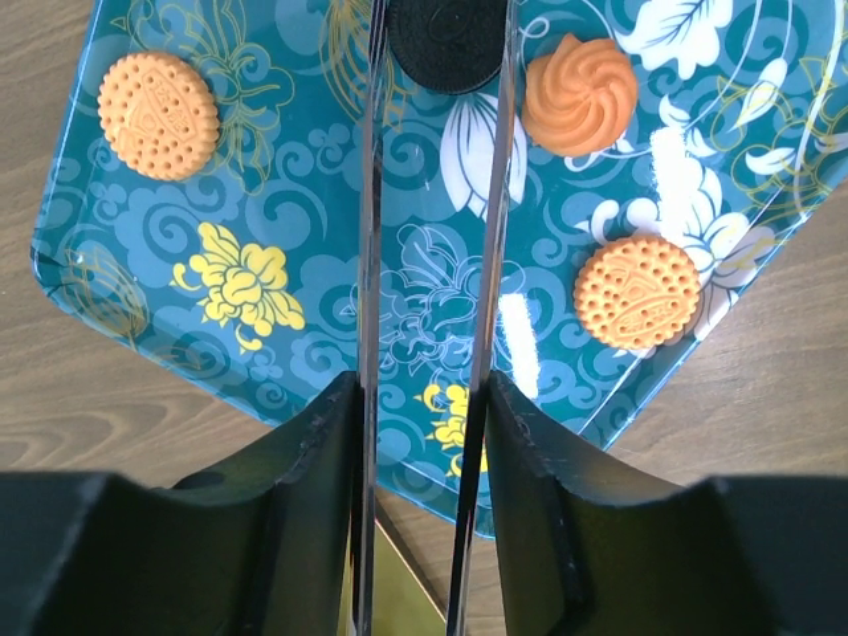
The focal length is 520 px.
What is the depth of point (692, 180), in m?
0.196
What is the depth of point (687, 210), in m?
0.200
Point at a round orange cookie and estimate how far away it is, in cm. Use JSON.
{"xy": [637, 290], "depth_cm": 20.3}
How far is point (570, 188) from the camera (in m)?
0.202
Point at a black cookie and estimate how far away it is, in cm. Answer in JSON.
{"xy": [445, 43], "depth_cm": 18.1}
